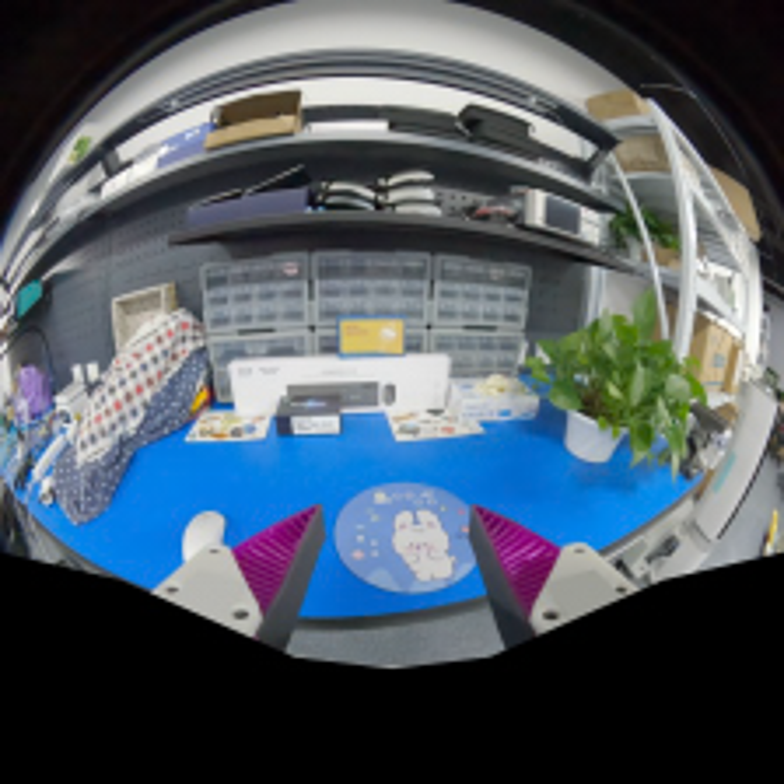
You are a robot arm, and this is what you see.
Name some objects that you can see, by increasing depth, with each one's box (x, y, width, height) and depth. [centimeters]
white computer mouse: [182, 511, 42, 49], 34.4 cm
round blue mouse pad: [336, 483, 140, 112], 39.9 cm
green potted plant: [525, 290, 182, 186], 45.9 cm
small black box: [276, 396, 64, 38], 62.6 cm
clear plastic drawer cabinet: [203, 252, 105, 80], 66.4 cm
yellow box: [340, 318, 66, 39], 67.3 cm
white keyboard box: [228, 354, 224, 62], 71.9 cm

